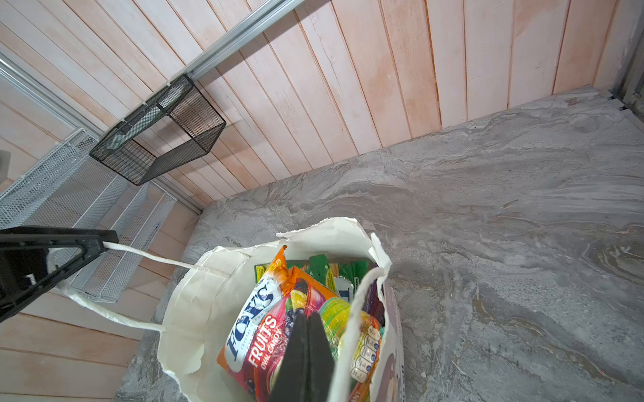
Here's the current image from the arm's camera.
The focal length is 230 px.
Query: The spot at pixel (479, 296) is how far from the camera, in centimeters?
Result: 32.2 cm.
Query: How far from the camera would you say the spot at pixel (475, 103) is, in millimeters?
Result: 474 mm.
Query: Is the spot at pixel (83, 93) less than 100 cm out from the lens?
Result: Yes.
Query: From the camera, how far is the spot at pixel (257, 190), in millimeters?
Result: 793 mm.
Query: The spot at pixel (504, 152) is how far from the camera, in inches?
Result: 16.6 in.
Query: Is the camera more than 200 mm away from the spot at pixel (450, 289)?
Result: Yes.
